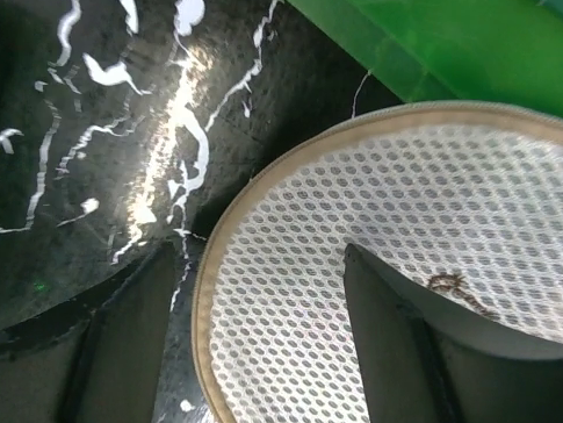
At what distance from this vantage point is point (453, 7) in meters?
0.126

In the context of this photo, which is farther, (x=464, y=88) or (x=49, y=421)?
(x=464, y=88)

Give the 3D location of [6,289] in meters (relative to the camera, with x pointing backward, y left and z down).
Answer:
(-0.179, 0.111, 0.032)

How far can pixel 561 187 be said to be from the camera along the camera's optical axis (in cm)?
12.9

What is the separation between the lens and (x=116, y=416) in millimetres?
92

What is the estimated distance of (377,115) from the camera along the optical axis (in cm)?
13.0

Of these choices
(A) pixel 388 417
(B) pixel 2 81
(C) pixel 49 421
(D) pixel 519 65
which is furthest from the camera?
(B) pixel 2 81

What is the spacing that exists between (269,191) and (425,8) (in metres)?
0.069

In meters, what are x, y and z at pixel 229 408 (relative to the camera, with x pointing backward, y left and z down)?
(-0.173, 0.020, 0.074)

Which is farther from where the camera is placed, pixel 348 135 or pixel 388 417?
pixel 348 135

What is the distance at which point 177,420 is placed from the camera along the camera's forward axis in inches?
7.44

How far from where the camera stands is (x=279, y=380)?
0.556 feet

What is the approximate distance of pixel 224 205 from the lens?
0.515 ft

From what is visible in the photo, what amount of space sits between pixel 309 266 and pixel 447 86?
0.070 meters

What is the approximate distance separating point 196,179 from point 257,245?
0.101ft

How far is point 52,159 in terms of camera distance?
0.520 feet

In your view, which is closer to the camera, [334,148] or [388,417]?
[388,417]

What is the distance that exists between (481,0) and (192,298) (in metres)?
0.134

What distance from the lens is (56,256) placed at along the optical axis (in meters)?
0.171

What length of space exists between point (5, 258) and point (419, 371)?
0.163 metres

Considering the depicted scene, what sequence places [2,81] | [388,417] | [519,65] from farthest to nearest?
[2,81]
[519,65]
[388,417]

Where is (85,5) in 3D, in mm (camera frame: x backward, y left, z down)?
(-141, 63, -66)

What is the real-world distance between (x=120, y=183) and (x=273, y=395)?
9.6 cm
